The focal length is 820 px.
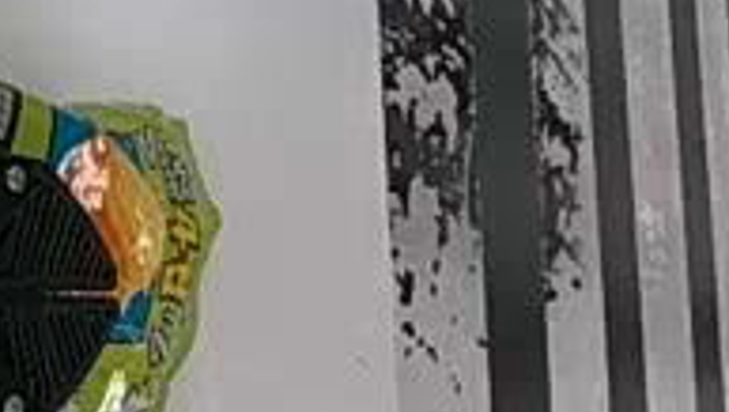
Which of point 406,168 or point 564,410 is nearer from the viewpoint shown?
point 406,168

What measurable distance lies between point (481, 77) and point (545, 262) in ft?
1.823

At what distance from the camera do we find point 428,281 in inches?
72.92

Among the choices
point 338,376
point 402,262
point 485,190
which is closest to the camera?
point 338,376

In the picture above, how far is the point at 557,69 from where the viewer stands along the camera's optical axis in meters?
2.541

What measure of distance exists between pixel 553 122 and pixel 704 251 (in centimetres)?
144.3

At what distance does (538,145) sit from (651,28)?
1.231 metres

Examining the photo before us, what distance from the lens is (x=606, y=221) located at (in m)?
2.701

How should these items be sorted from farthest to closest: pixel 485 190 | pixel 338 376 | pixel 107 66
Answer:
pixel 485 190, pixel 338 376, pixel 107 66

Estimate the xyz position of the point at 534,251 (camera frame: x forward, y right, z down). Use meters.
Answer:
(2.272, 0.471, 0.129)

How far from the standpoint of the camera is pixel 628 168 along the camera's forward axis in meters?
2.925

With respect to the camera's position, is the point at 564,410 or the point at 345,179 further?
the point at 564,410

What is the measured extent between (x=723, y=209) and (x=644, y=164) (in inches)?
39.17

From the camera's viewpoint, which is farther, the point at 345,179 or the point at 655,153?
the point at 655,153

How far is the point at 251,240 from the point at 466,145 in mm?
1694

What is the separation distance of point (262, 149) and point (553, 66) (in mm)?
2232

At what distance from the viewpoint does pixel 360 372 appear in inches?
17.95

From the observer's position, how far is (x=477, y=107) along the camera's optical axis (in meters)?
2.134

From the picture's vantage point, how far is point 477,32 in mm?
2186

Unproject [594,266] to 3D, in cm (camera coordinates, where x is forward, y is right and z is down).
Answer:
(258.5, 72.9, 19.4)

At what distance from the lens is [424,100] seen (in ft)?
6.384

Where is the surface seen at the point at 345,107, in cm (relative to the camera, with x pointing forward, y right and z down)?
(48.1, -1.1, -5.6)

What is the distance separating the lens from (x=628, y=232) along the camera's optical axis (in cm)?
285.1
